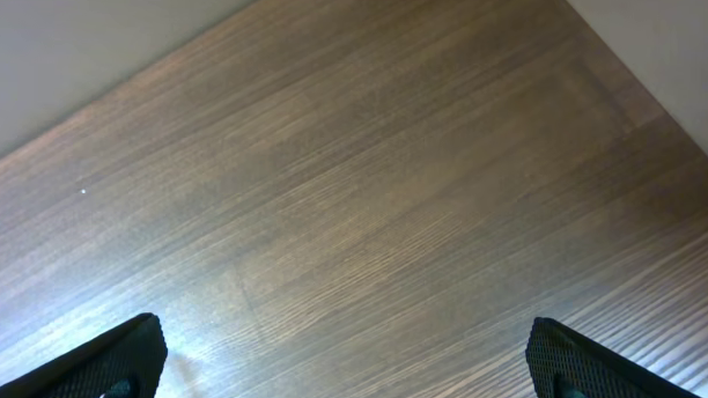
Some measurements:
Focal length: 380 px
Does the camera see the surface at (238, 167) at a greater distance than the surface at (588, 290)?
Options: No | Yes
Yes
